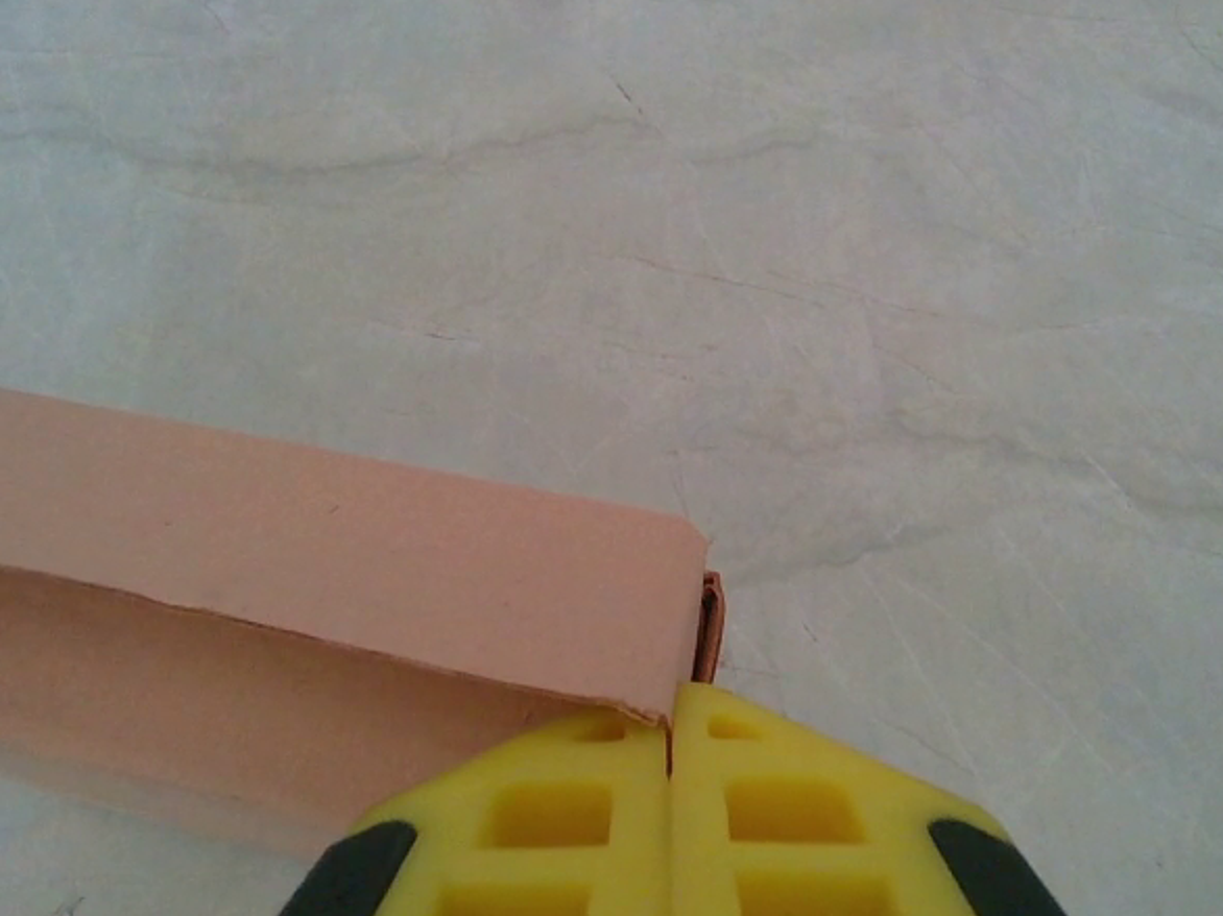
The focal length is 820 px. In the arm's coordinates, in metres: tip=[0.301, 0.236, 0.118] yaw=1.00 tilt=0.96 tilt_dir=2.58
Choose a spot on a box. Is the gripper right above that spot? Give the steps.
Box: pixel (332, 568)
Going straight down, the gripper lands at: (679, 805)
Error right in the image ~ -0.040 m
Error up in the image ~ 0.017 m
Image right, in the arm's axes = (cos(yaw), sin(yaw)) = (cos(1.00), sin(1.00)) = (0.540, 0.841)
Image up, in the arm's axes = (-sin(yaw), cos(yaw)) = (-0.841, 0.540)
Move = error right * image right + error up * image up = -0.040 * (0.540, 0.841) + 0.017 * (-0.841, 0.540) = (-0.036, -0.024) m
New position = tip + move = (0.301, 0.236) + (-0.036, -0.024) = (0.265, 0.212) m
Length of the move = sqrt((-0.036)**2 + (-0.024)**2) = 0.043 m
Lined up (within 0.02 m)? 0.043 >= 0.02, so no
